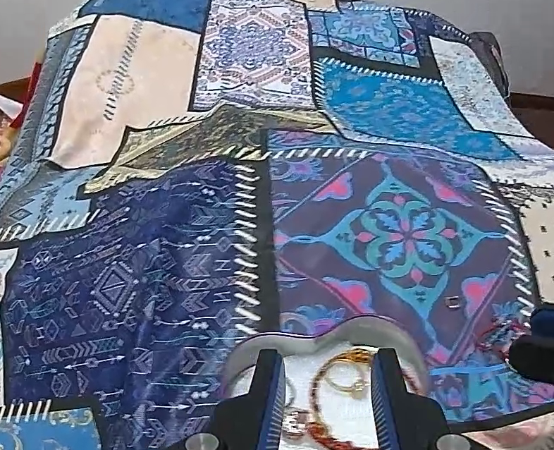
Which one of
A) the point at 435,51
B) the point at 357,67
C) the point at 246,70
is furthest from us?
the point at 435,51

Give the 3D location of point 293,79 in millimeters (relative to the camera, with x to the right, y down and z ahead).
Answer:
(20, -207, 593)

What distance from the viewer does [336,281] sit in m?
0.269

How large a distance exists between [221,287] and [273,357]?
5.77 inches

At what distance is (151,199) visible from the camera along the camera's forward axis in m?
0.303

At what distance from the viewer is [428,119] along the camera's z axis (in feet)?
1.866

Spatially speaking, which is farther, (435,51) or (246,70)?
(435,51)

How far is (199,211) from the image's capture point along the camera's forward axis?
0.974 ft

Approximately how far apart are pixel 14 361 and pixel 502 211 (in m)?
0.388

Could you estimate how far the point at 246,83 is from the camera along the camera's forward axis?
0.562m

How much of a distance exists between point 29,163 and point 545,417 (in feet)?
1.672

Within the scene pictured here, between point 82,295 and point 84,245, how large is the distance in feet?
0.170

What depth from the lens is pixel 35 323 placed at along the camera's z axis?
0.840 ft

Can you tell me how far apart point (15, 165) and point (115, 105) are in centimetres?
14.3

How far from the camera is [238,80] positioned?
1.871 ft

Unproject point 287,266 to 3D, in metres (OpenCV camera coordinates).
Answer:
(0.006, 0.026, 0.273)

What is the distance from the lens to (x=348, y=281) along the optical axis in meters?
0.270

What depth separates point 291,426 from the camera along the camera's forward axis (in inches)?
6.93

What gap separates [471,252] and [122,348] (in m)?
0.241

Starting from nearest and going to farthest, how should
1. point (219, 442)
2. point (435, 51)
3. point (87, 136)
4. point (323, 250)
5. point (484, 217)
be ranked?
point (219, 442)
point (323, 250)
point (484, 217)
point (87, 136)
point (435, 51)

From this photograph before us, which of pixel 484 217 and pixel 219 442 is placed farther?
pixel 484 217

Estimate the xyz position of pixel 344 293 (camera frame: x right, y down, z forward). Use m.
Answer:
(0.041, 0.042, 0.264)

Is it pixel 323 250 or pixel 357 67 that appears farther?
pixel 357 67
